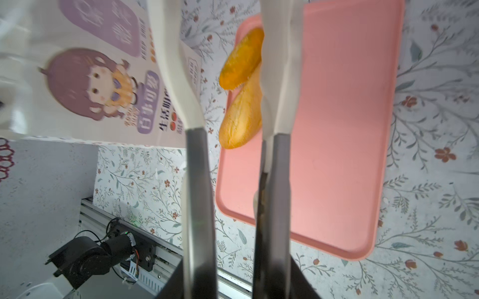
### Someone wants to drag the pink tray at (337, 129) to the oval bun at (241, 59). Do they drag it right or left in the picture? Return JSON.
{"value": "left"}

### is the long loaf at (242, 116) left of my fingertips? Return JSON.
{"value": false}

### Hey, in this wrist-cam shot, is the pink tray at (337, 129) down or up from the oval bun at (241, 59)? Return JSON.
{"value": "down"}

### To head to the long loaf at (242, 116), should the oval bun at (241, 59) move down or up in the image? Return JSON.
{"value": "down"}

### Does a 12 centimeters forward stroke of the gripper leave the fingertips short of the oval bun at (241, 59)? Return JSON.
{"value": true}

